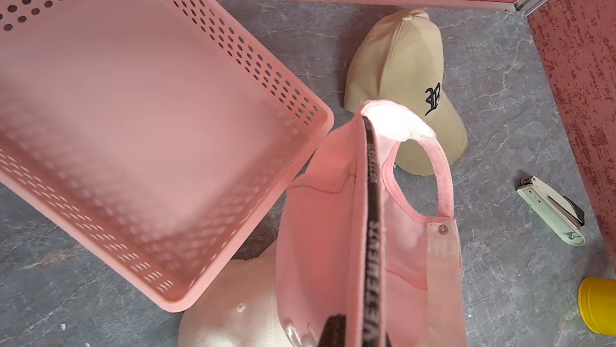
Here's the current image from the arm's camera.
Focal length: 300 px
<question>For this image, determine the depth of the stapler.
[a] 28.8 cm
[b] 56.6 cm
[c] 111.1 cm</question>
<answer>b</answer>
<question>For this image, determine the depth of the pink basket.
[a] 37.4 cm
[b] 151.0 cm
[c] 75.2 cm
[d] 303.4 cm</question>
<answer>a</answer>
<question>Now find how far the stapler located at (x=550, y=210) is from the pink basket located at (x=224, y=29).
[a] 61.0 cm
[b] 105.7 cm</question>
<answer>a</answer>
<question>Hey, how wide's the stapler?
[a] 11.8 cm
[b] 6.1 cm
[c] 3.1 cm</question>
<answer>b</answer>
